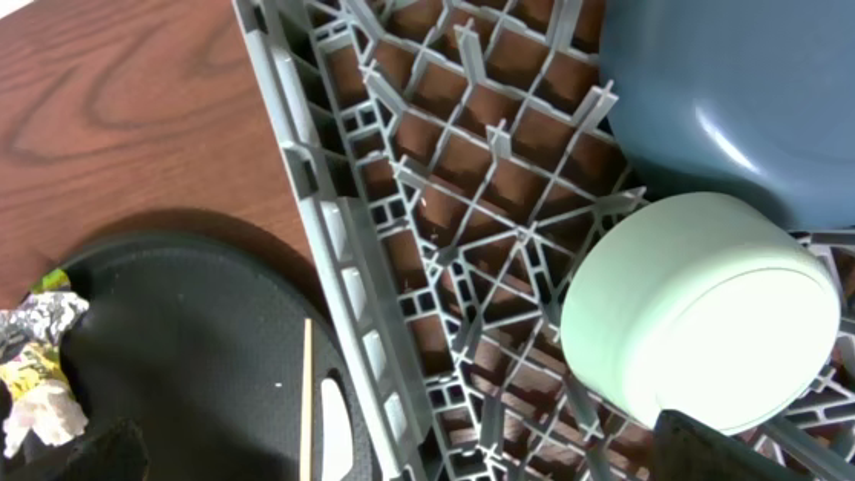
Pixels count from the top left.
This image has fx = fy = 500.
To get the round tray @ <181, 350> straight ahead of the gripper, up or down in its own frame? down
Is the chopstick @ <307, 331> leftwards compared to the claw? yes
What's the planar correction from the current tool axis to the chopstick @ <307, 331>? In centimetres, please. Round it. left 7 and down 12
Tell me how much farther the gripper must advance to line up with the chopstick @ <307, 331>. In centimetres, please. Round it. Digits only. 25
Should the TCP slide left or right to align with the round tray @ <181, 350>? left
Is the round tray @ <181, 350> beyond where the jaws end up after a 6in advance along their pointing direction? yes
